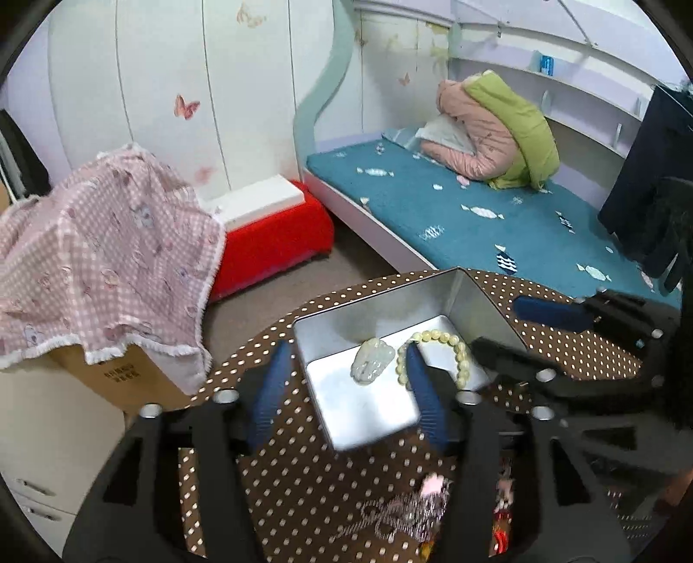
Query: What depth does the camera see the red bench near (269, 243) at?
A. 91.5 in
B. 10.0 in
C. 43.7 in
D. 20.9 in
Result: C
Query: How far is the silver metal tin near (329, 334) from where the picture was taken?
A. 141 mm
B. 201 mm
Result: B
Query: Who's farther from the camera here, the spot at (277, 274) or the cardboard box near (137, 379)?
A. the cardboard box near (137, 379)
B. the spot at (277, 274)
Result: B
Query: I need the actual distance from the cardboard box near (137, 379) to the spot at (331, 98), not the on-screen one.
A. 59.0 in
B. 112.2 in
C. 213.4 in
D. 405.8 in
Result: A
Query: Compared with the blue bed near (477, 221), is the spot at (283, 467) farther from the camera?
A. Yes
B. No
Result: B
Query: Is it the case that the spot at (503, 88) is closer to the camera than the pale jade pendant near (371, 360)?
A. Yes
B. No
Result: B
